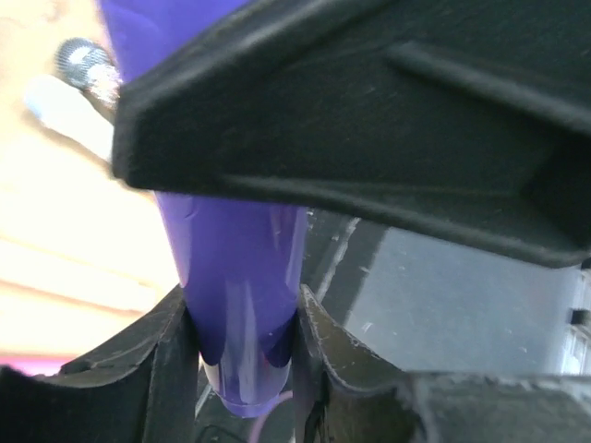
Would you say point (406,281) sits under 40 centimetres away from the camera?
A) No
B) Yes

A

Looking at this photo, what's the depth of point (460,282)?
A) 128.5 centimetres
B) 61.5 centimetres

B

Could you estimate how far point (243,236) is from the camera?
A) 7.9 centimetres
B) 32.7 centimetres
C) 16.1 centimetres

A

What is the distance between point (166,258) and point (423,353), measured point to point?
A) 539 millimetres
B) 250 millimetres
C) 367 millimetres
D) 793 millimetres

C

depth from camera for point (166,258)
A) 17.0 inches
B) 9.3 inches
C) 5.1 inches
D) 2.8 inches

A

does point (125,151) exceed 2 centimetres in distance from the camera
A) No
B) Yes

B

